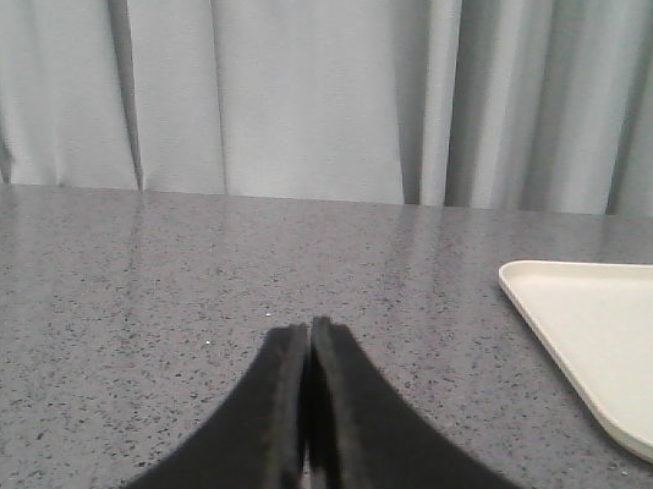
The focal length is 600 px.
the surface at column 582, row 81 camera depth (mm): 612
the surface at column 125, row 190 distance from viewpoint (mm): 618
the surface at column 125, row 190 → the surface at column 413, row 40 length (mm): 332
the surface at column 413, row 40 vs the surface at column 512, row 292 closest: surface at column 512, row 292
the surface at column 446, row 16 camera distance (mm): 576
